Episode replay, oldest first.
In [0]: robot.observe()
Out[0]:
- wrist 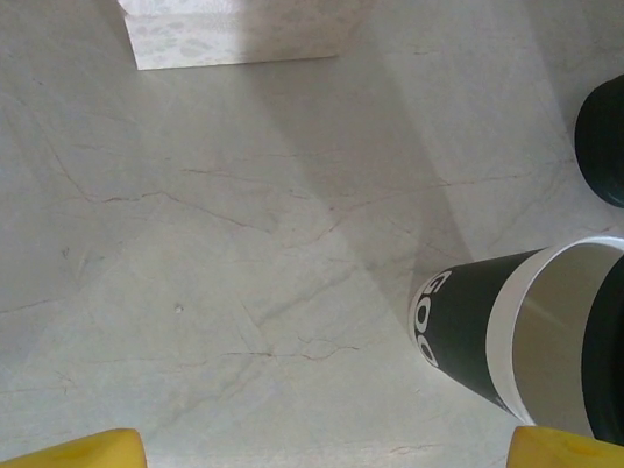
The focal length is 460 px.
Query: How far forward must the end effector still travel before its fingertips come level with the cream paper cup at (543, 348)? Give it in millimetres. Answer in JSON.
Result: {"result_mm": 68}
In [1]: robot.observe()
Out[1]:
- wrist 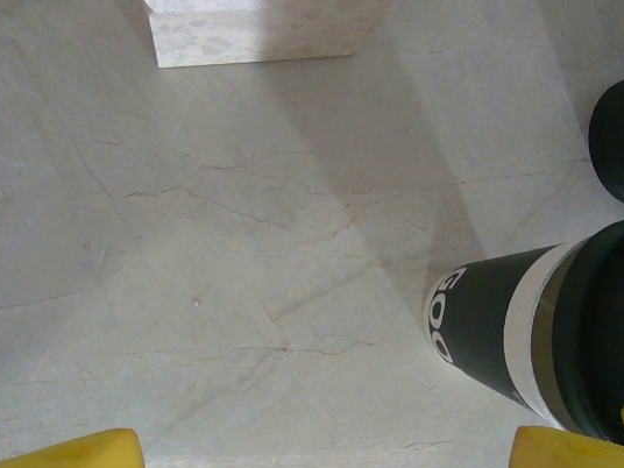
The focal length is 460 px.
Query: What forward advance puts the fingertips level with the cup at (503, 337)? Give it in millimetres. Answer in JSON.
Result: {"result_mm": 87}
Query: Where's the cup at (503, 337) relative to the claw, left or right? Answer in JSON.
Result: {"result": "right"}
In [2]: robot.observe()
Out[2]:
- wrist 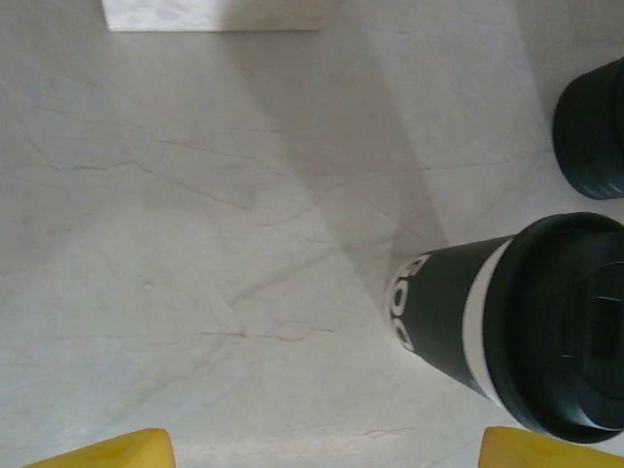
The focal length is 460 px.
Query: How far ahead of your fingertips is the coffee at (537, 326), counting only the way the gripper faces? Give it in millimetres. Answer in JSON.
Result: {"result_mm": 64}
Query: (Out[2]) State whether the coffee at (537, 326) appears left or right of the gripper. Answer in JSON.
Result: {"result": "right"}
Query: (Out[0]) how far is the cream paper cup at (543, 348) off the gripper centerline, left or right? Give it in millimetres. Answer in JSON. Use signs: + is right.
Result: {"right_mm": 79}
